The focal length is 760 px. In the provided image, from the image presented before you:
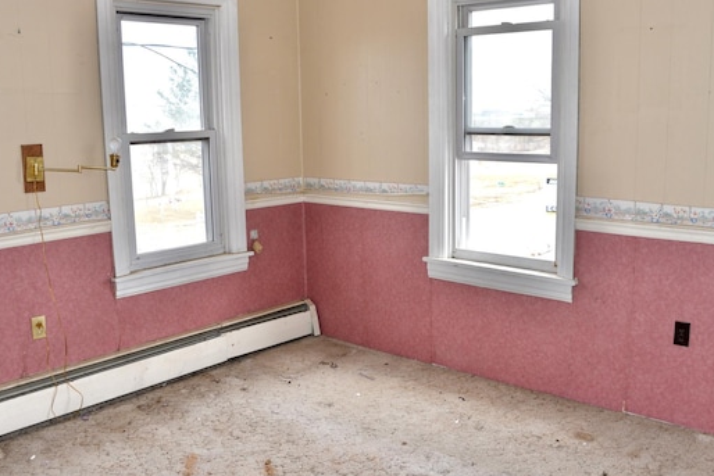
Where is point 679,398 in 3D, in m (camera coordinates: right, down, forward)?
(1.55, 0.78, 3.57)

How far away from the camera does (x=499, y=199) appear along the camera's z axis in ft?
13.7

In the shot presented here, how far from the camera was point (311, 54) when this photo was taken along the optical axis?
490 cm

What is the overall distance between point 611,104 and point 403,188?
138cm

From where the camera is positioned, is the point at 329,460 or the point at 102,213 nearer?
the point at 329,460

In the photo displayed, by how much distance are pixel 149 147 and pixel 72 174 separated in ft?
1.61

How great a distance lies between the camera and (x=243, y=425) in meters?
3.80

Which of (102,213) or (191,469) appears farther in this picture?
(102,213)

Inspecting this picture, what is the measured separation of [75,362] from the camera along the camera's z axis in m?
4.02

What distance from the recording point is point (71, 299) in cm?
396

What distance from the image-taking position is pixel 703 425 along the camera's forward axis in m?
3.51

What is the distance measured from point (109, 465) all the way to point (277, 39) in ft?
9.00

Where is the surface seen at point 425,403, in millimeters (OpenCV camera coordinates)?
(368, 883, 4020)

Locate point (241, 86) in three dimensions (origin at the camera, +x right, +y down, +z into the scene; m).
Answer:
(-0.70, -0.92, 4.63)

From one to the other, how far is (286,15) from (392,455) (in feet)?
9.44

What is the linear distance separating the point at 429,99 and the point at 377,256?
107cm

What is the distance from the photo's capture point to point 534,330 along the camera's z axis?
4.06 metres

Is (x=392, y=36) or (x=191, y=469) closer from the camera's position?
(x=191, y=469)

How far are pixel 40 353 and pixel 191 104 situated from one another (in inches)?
63.2

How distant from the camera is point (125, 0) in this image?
4.03m

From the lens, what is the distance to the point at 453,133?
4.24 metres
